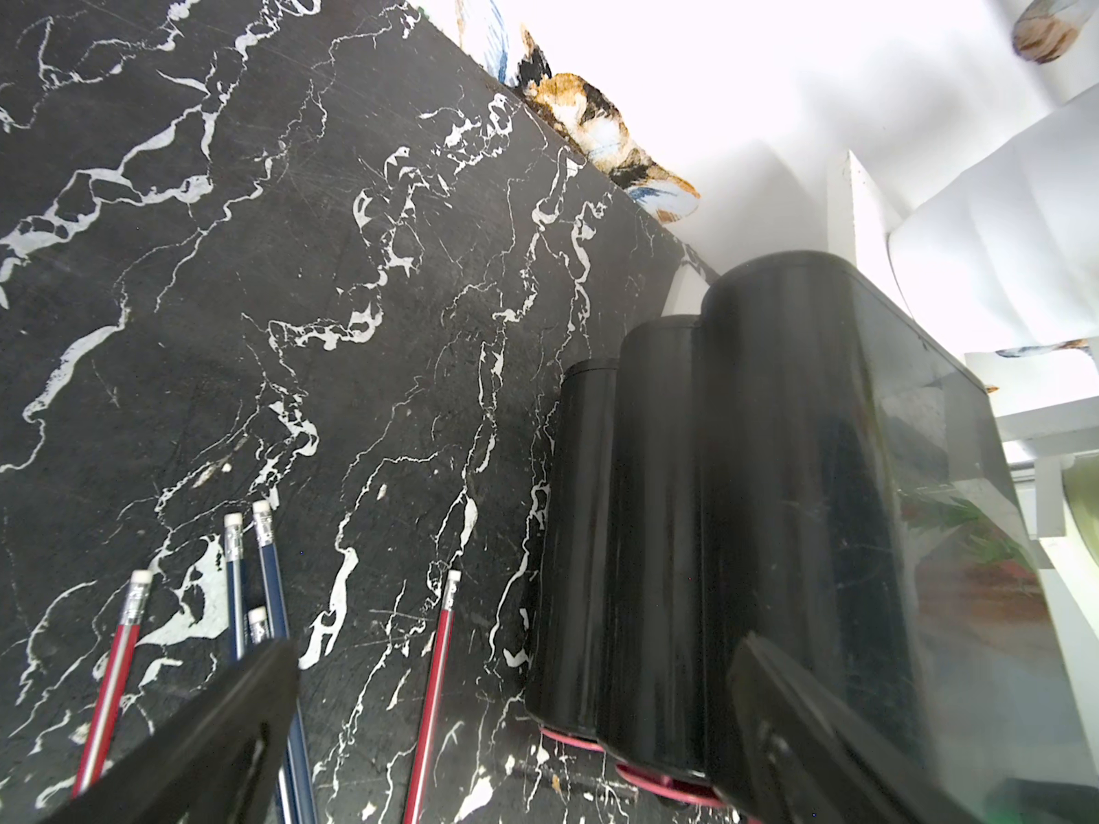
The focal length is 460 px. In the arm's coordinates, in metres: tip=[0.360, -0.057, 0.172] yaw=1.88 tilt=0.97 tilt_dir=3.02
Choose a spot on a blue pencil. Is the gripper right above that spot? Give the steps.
Blue pencil: at (305, 796)
Where the gripper would land: (342, 628)
Offset right in the picture ≈ -0.008 m
Offset up in the picture ≈ -0.061 m
Picture right, in the arm's axes = (cos(yaw), sin(yaw)) = (cos(1.88), sin(1.88)) = (-0.304, 0.953)
Picture up, in the arm's axes = (-sin(yaw), cos(yaw)) = (-0.953, -0.304)
Move = offset right × picture right + offset up × picture up = -0.008 × (-0.304, 0.953) + (-0.061) × (-0.953, -0.304) = (0.061, 0.011) m
Goal = tip + move = (0.360, -0.057) + (0.061, 0.011) = (0.421, -0.046) m
Distance to move = √(0.061² + 0.011²) = 0.062 m
Lined up (within 0.02 m)? 0.062 ≥ 0.02, so no
